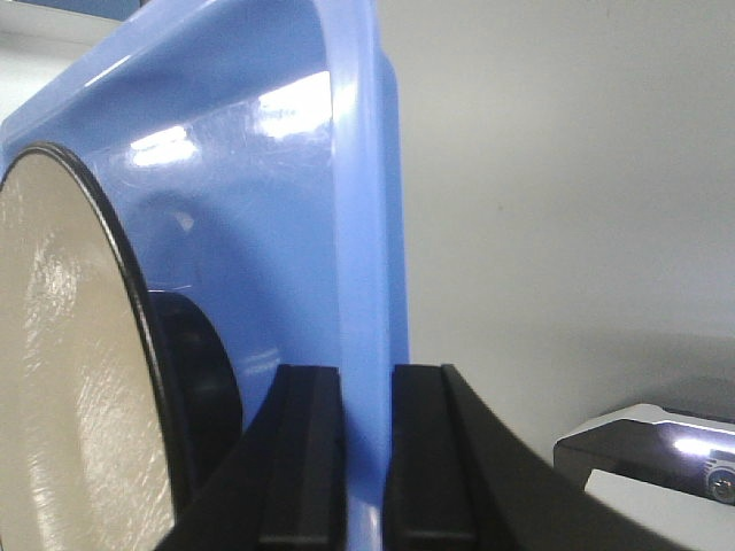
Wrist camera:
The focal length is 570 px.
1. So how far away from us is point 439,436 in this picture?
0.093 m.
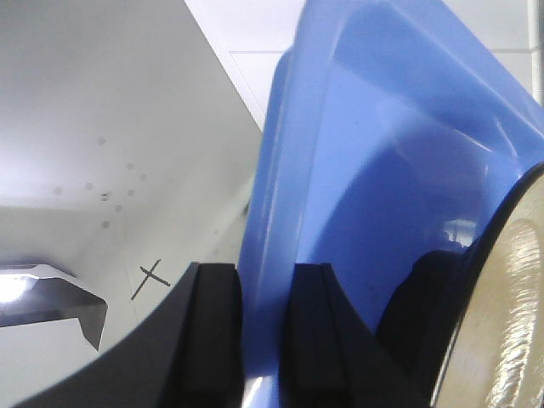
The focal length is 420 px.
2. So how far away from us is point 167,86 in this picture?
1.123 m.
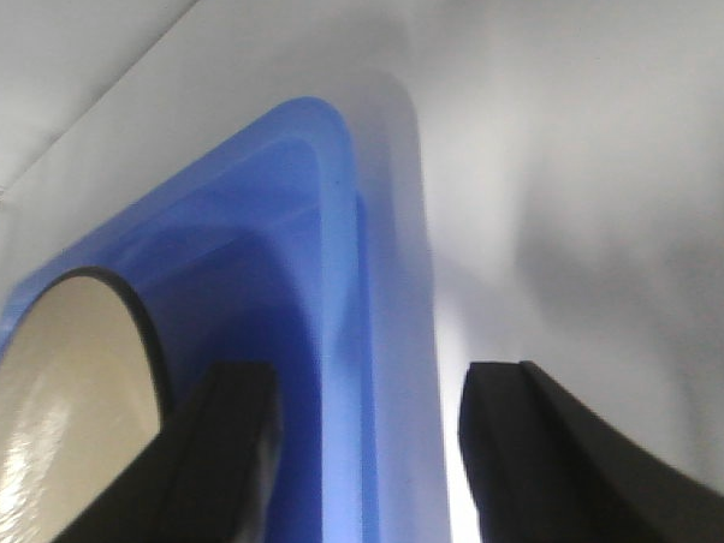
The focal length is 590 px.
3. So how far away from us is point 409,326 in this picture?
0.187 m.
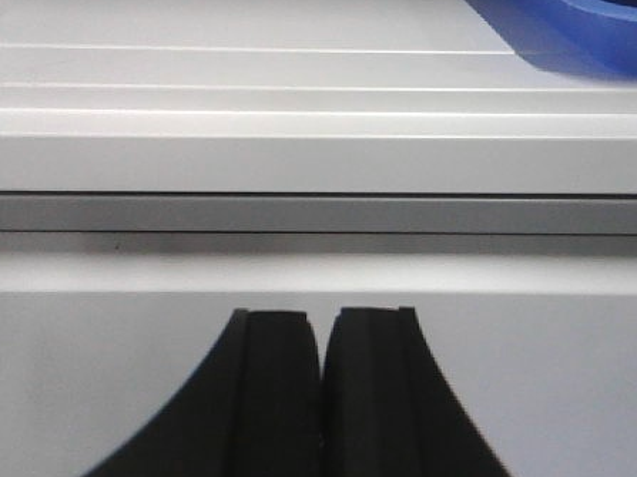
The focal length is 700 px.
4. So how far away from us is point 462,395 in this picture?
0.309 m.
